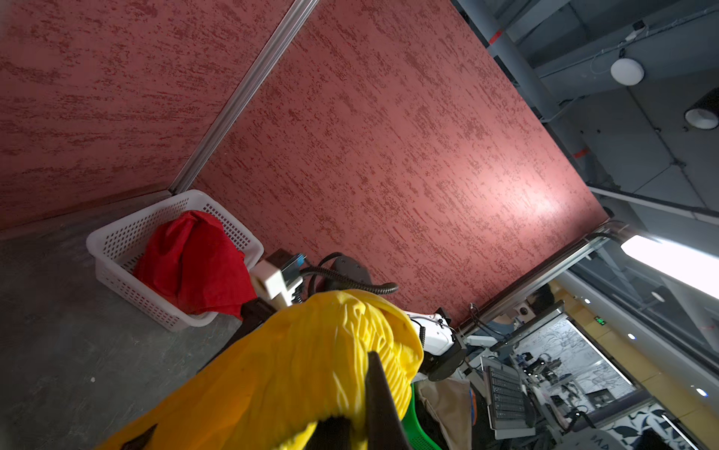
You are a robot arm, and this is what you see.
Straight-line distance, the surface at 66,114 to the surface at 534,219: 43.1 inches.
Of the surface at 472,432 and the surface at 357,19, the one in front from the camera's view is the surface at 357,19.
Seen from the camera, the surface at 509,434 lies at a depth of 29.0 inches.
In this image, the depth of the surface at 271,158 is roughly 31.9 inches.
How much farther the surface at 534,219 is than the surface at 66,114 from the camera: 14.9 inches.
The estimated distance from the surface at 509,434 to the surface at 357,19 is 46.3 inches.
The distance from the camera to the surface at 507,394 comes out to 32.1 inches.
The Euclidean distance from the surface at 472,432 to the surface at 271,158 measures 44.4 inches.
